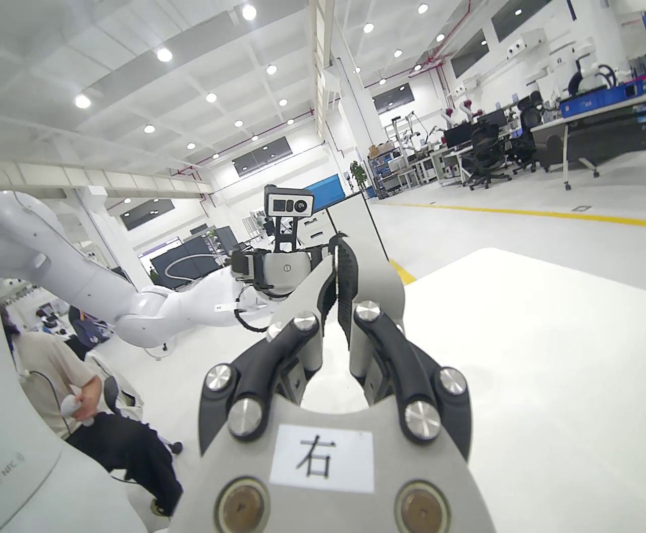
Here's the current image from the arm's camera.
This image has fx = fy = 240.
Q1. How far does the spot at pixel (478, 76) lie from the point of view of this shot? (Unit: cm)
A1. The depth is 523.1cm.

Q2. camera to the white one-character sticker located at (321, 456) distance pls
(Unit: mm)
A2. Roughly 52mm.

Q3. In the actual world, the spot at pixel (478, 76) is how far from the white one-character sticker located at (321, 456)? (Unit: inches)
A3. Looks like 293.2in.

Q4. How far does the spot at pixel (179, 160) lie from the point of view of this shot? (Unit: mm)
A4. That's 5454mm.

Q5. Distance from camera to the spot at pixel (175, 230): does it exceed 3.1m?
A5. yes

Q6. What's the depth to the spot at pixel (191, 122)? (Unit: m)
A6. It's roughly 4.499m from the lens.

